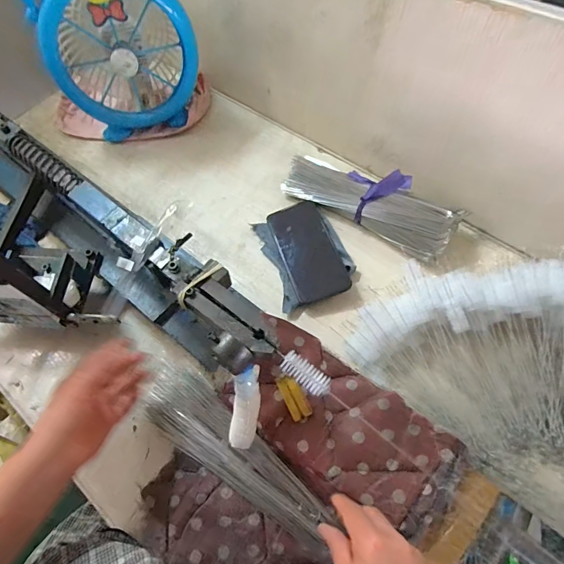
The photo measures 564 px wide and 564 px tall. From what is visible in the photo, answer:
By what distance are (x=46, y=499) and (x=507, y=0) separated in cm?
64.6

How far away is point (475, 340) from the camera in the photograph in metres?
0.476

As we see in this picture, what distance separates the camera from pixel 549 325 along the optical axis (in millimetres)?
462

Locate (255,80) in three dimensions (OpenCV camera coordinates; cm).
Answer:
(-4.8, -35.4, 66.8)

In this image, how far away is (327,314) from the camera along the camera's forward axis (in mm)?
522

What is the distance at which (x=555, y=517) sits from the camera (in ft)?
1.361

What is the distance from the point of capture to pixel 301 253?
550 mm

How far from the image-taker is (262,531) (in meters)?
0.395

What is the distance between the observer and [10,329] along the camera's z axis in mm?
520

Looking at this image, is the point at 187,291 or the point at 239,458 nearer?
the point at 187,291

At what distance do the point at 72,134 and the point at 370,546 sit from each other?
761mm

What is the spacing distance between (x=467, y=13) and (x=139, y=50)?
1.673 ft

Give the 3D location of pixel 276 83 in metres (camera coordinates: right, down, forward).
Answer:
(-0.012, -0.334, 0.644)

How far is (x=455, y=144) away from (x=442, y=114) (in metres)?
0.043

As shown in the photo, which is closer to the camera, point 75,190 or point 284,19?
point 75,190

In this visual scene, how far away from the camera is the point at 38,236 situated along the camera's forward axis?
591mm

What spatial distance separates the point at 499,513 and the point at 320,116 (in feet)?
1.910

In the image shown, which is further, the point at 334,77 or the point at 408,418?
the point at 334,77

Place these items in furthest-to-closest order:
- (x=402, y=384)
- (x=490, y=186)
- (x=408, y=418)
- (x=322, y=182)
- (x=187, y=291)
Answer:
(x=322, y=182) → (x=490, y=186) → (x=402, y=384) → (x=408, y=418) → (x=187, y=291)

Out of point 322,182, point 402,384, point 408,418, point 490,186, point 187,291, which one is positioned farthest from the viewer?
point 322,182

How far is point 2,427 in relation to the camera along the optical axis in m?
0.533

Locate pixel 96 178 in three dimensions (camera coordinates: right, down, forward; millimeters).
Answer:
(-338, -187, 669)

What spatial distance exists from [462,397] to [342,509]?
20.5 centimetres
